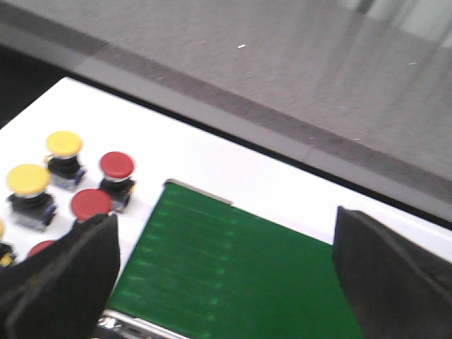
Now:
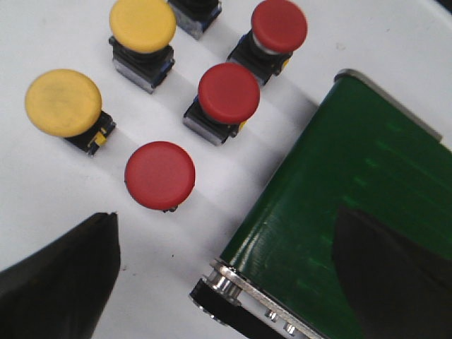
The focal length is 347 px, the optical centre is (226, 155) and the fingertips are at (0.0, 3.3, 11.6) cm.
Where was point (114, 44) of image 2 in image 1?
[13, 199]
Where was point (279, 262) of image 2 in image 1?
[148, 298]
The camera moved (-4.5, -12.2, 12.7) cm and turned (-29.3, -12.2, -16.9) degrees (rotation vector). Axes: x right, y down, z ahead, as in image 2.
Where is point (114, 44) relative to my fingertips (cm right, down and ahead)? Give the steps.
Match in image 1: (13, 199)
Lens distortion: small
Corrected for the turn = (13, 199) rotated by (29.3, 12.2, 16.9) degrees = (111, -35)
Parallax in y = -35 - 44 = -79 px
Pixels from centre = -35 - 155 = -190 px
Depth = (focal length * move down - pixels from centre * move ahead) / parallax = (347 * (-12.2) - (-190) * 12.7) / (-79) = (-4233.4 - (-2413)) / (-79) = -1820.4 / (-79) = 23.0 cm
Right of the camera = (x - centre x) * depth / focal length = (114 - 226) * 23.0 / 347 = -7.4 cm
Down from the camera = (y - centre y) * depth / focal length = (44 - 155) * 23.0 / 347 = -7.4 cm
Offset = (right, down, depth) - fingertips = (-7.4, -7.4, 23.0) - (0.0, 3.3, 11.6) = (-7.4, -10.7, 11.4) cm
Would the fingertips close on that exact spot? no
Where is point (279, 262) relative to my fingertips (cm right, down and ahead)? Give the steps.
Match in image 1: (148, 298)
Lens distortion: small
Corrected for the turn = (148, 298) rotated by (29.3, 12.2, 16.9) degrees = (216, 98)
Parallax in y = 98 - 262 = -164 px
Pixels from centre = 98 - 155 = -57 px
Depth = (focal length * move down - pixels from centre * move ahead) / parallax = (347 * (-12.2) - (-57) * 12.7) / (-164) = (-4233.4 - (-723.9)) / (-164) = -3509.5 / (-164) = 21.4 cm
Right of the camera = (x - centre x) * depth / focal length = (279 - 226) * 21.4 / 347 = 3.3 cm
Down from the camera = (y - centre y) * depth / focal length = (262 - 155) * 21.4 / 347 = 6.6 cm
Offset = (right, down, depth) - fingertips = (3.3, 6.6, 21.4) - (0.0, 3.3, 11.6) = (3.3, 3.3, 9.8) cm
Would the fingertips close on that exact spot? no
